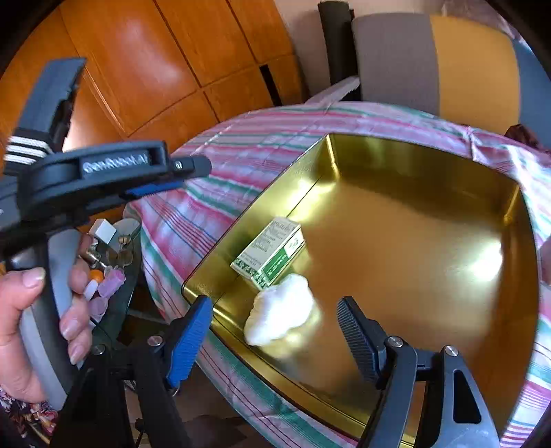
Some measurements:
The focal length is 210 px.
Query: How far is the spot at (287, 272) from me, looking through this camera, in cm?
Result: 20.8 centimetres
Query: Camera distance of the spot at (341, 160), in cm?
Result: 28.0 centimetres
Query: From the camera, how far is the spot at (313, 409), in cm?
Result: 9.2 centimetres
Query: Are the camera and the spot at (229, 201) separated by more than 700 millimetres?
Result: no
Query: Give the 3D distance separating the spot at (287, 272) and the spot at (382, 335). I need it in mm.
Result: 138 millimetres
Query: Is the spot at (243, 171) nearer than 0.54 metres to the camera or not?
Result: yes
